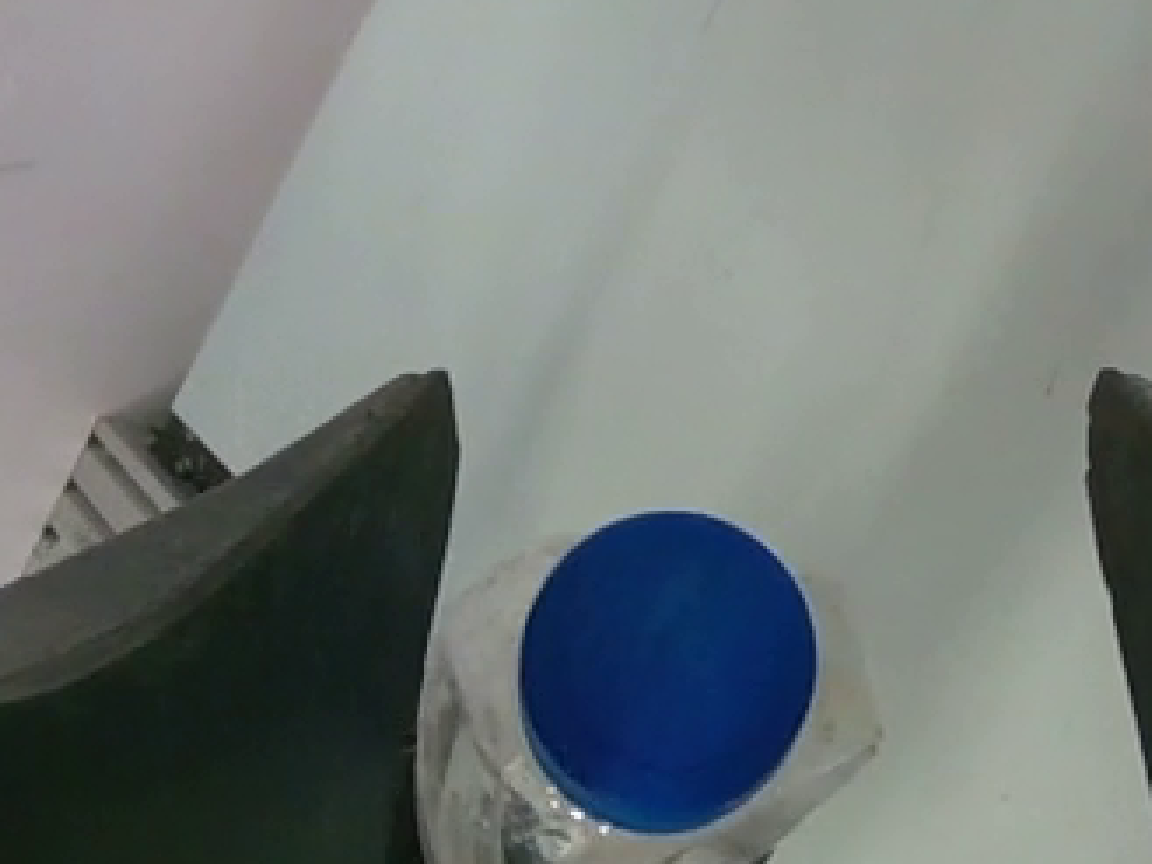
**Could you estimate how far the bottle seen at (642, 697) is from the camera?
(1) 3.3 inches
(2) 5.4 inches
(3) 8.7 inches**
(2) 5.4 inches

**Check whether the blue cap measures more than 0.6 inches from side to side.
(1) Yes
(2) No**
(1) Yes

**Need depth of the blue cap from the camera.
(1) 2.5 inches
(2) 5.4 inches
(3) 1.1 inches**
(2) 5.4 inches

